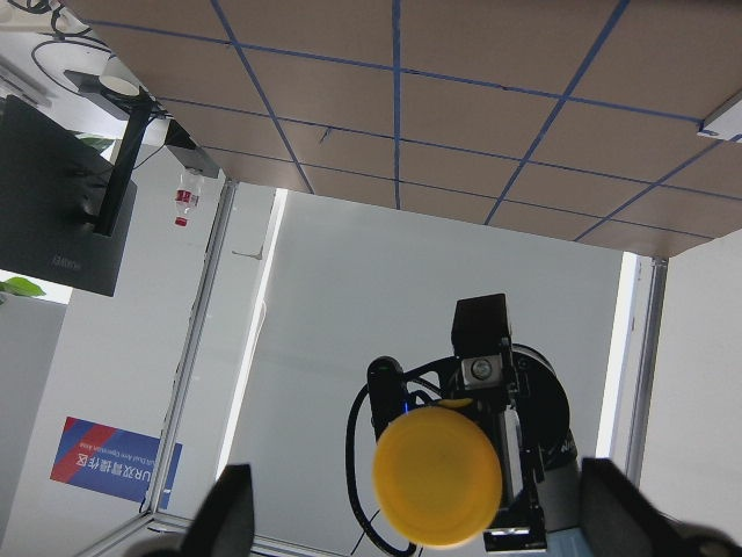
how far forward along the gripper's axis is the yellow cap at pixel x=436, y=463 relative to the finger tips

26 millimetres.

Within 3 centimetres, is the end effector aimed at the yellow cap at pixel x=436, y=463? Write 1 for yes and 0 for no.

1

